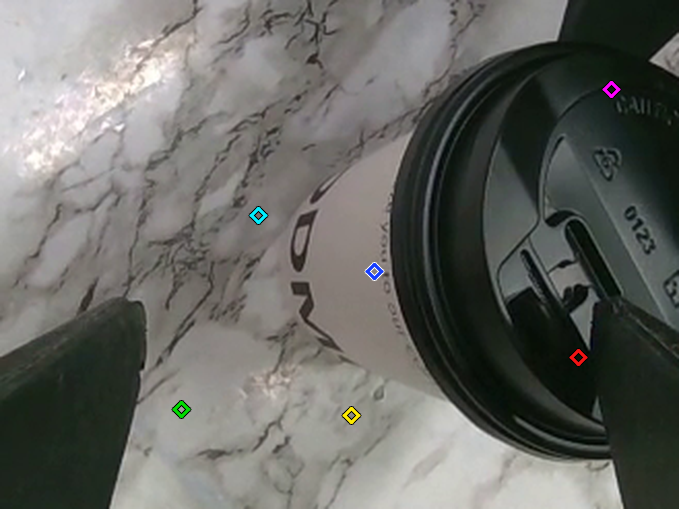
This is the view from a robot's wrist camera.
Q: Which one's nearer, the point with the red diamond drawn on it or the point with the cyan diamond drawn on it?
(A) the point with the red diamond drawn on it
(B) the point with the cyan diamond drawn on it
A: (A) the point with the red diamond drawn on it
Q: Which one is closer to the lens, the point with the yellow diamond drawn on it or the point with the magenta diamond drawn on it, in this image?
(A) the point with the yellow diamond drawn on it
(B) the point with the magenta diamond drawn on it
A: (B) the point with the magenta diamond drawn on it
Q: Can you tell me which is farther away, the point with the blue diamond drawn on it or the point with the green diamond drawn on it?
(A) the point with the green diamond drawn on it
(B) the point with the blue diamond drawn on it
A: (A) the point with the green diamond drawn on it
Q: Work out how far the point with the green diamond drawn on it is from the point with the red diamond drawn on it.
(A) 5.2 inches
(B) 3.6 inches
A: (A) 5.2 inches
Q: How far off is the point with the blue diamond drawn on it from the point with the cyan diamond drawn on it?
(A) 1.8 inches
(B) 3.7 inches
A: (B) 3.7 inches
